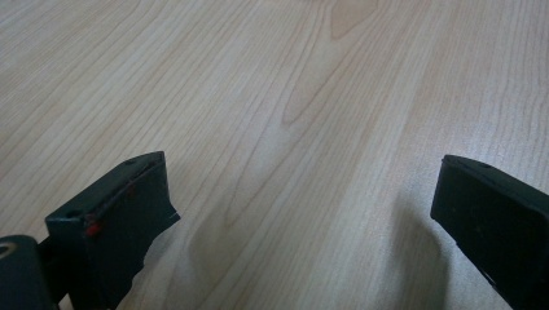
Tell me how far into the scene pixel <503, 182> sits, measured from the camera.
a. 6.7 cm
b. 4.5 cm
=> a
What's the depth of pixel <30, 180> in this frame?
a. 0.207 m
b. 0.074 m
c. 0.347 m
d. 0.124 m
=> d
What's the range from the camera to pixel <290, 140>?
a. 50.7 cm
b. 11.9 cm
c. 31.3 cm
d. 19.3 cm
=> b
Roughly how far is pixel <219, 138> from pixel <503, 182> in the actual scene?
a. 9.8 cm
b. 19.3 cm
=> a
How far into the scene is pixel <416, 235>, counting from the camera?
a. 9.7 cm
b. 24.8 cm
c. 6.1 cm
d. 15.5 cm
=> a
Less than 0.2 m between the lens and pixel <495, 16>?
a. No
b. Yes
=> b
